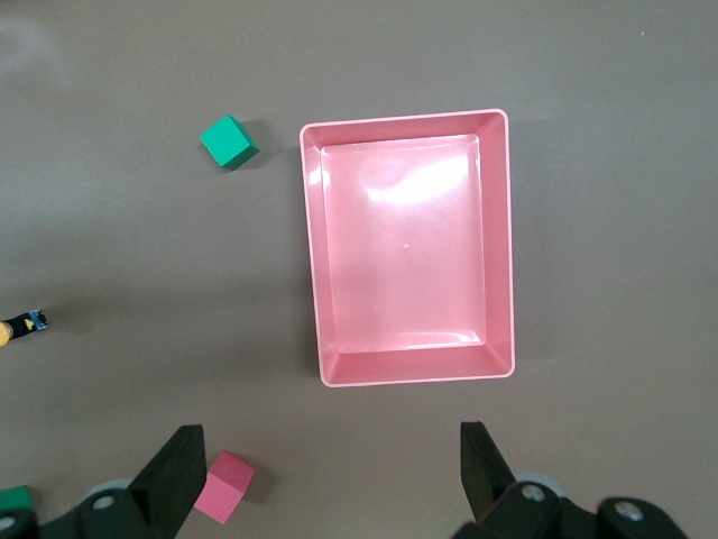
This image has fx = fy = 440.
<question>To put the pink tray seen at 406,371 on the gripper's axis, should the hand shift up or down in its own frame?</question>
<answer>In the end effector's frame, the vertical direction toward the pink tray seen at 406,371 is down.</answer>
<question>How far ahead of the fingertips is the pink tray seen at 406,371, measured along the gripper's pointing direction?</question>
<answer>The forward distance from the fingertips along the approach axis to the pink tray seen at 406,371 is 0.395 metres.</answer>
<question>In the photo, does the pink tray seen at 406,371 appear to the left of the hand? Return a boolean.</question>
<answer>False</answer>
